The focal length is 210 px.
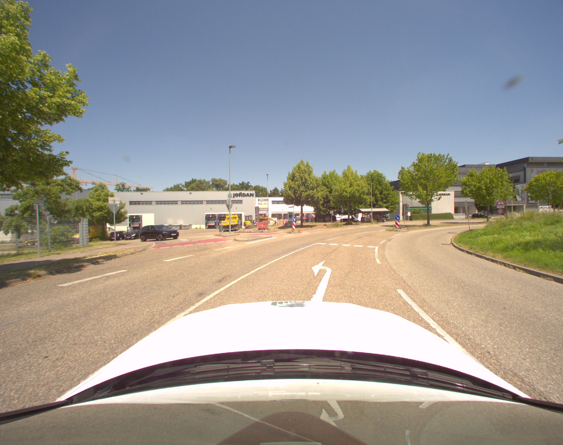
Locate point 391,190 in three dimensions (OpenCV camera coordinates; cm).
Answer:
(2229, -629, 4419)

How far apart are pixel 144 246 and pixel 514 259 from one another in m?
18.7

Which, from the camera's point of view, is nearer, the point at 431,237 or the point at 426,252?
the point at 426,252

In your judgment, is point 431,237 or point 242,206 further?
point 242,206

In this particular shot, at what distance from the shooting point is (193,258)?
28.0ft

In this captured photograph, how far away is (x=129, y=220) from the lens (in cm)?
6165

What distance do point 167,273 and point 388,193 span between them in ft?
148

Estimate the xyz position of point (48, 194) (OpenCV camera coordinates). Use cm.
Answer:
(-2107, -237, 1871)

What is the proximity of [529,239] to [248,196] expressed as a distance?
60311 millimetres

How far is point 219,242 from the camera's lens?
14533 millimetres

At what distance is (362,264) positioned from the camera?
7202 millimetres

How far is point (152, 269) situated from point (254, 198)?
194ft

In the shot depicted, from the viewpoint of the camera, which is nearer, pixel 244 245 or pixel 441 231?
pixel 244 245

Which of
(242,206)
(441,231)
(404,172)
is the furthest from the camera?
(242,206)

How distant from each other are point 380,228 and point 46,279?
2823 cm

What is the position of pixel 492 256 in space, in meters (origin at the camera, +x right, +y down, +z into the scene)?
(7.80, 1.32, 7.95)

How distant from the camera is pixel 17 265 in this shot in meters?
7.93

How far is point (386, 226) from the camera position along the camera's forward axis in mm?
29034

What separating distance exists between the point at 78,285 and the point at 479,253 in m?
13.6

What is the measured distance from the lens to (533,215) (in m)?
15.8

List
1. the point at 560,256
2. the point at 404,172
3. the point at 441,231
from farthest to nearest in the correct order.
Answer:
the point at 404,172
the point at 441,231
the point at 560,256

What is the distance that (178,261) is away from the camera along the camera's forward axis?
796cm

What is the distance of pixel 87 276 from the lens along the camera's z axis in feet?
19.0
